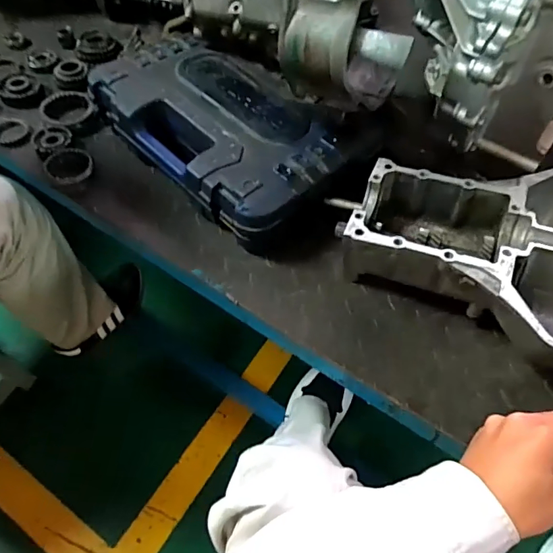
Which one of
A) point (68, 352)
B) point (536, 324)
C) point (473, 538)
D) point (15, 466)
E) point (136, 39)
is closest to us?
point (473, 538)

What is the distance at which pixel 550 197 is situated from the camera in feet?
1.837

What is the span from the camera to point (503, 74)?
520mm

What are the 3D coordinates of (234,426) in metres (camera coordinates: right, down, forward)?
(-0.105, 0.370, 1.116)

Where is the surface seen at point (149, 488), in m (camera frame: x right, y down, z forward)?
(-0.291, 0.487, 1.038)

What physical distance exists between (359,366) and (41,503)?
2.995 ft

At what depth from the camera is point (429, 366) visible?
20.38 inches

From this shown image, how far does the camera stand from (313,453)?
426mm

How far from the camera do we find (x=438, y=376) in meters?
0.512

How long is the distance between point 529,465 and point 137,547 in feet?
3.044

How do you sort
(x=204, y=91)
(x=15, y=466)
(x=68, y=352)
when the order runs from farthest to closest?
(x=15, y=466) → (x=68, y=352) → (x=204, y=91)

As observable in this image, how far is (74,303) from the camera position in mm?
863

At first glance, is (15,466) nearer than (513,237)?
No

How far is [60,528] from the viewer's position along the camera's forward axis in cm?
102.2

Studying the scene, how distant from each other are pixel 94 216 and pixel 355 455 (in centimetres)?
89.1

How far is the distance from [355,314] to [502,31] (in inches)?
13.53

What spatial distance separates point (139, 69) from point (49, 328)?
517 mm

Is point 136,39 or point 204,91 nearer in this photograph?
point 204,91

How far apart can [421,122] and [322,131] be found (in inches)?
7.64

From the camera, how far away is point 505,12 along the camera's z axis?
465 mm

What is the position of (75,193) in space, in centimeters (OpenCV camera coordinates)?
(-27.7, -11.4, 62.4)

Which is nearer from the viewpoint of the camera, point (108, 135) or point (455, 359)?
point (455, 359)

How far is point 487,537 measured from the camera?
0.332 meters
